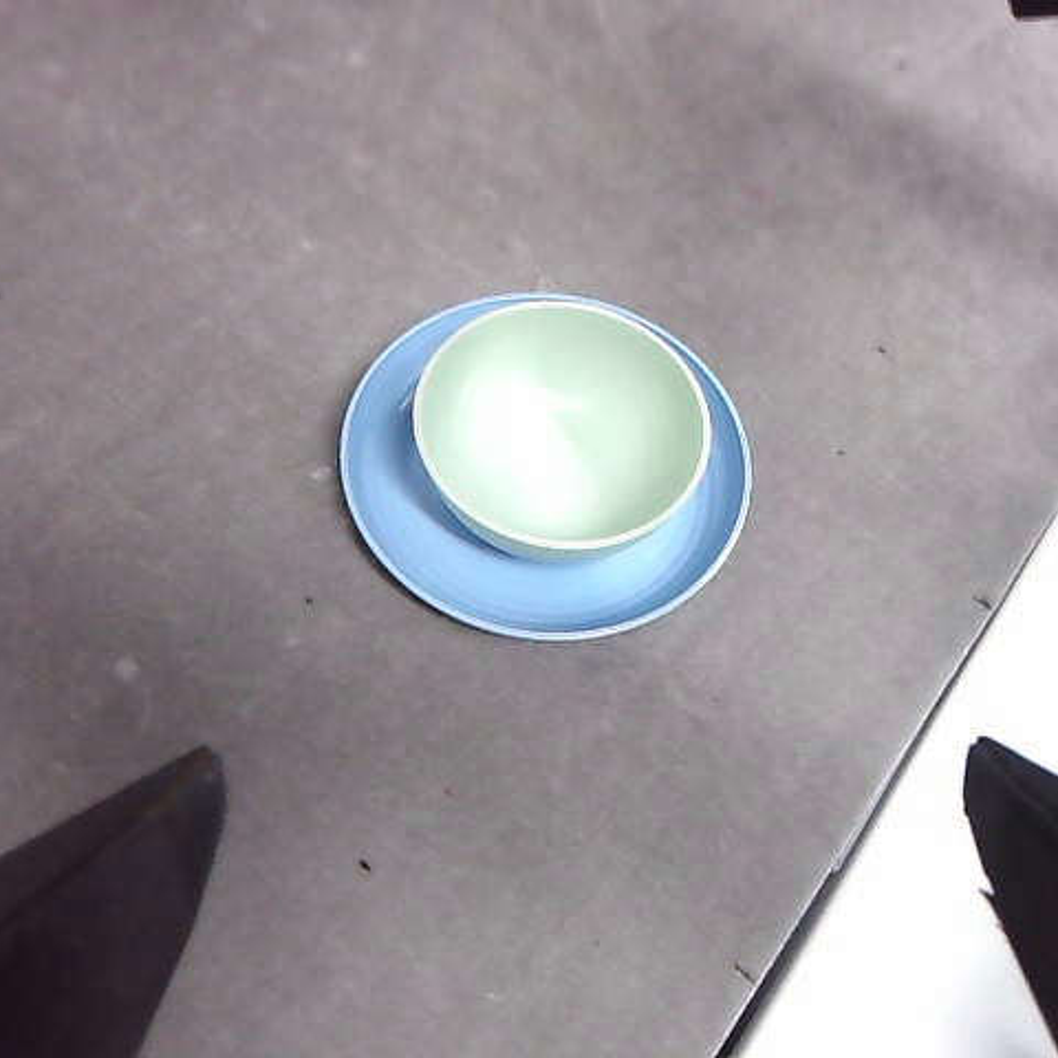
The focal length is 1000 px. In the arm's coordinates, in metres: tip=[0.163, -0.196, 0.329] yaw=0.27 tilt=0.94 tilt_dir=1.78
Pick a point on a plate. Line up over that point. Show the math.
Plate: at (541, 591)
Going straight down, the gripper lands at: (536, 1056)
Error right in the picture ~ -0.005 m
Error up in the picture ~ 0.191 m
Picture right, in the arm's axes = (cos(yaw), sin(yaw)) = (cos(0.27), sin(0.27)) = (0.964, 0.267)
Picture up, in the arm's axes = (-sin(yaw), cos(yaw)) = (-0.267, 0.964)
Move = error right * picture right + error up * picture up = -0.005 * (0.964, 0.267) + 0.191 * (-0.267, 0.964) = (-0.056, 0.183) m
New position = tip + move = (0.163, -0.196) + (-0.056, 0.183) = (0.107, -0.013) m
Length of the move = sqrt((-0.056)**2 + 0.183**2) = 0.191 m
Lined up before the move (within 0.02 m)? 0.191 >= 0.02, so no
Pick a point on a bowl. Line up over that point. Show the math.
Bowl: at (563, 426)
Going straight down, the gripper lands at: (536, 1056)
Error right in the picture ~ 0.004 m
Error up in the picture ~ 0.283 m
Picture right, in the arm's axes = (cos(yaw), sin(yaw)) = (cos(0.27), sin(0.27)) = (0.964, 0.267)
Picture up, in the arm's axes = (-sin(yaw), cos(yaw)) = (-0.267, 0.964)
Move = error right * picture right + error up * picture up = 0.004 * (0.964, 0.267) + 0.283 * (-0.267, 0.964) = (-0.072, 0.274) m
New position = tip + move = (0.163, -0.196) + (-0.072, 0.274) = (0.091, 0.078) m
Length of the move = sqrt((-0.072)**2 + 0.274**2) = 0.283 m
Lined up before the move (within 0.02 m)? 0.283 >= 0.02, so no
